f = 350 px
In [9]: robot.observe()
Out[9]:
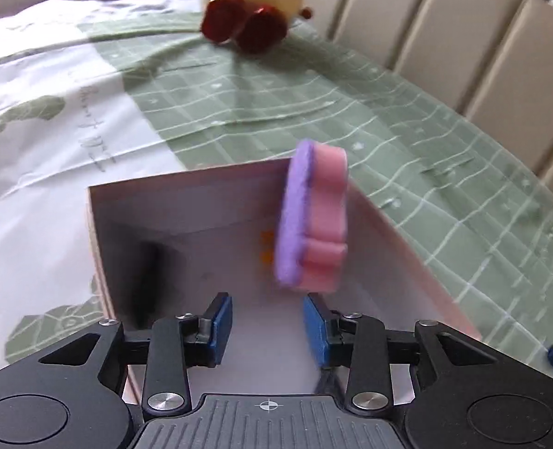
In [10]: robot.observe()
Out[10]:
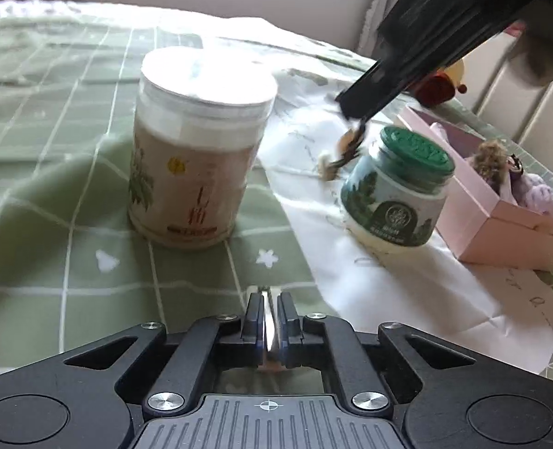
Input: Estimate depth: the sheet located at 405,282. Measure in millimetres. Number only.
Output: 238
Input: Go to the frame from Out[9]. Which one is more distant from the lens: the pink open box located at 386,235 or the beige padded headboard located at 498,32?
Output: beige padded headboard
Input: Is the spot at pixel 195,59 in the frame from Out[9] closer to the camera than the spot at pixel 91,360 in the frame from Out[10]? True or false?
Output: false
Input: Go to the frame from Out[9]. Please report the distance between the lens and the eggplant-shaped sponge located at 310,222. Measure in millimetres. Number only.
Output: 206
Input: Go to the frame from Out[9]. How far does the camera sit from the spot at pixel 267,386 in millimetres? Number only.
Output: 207
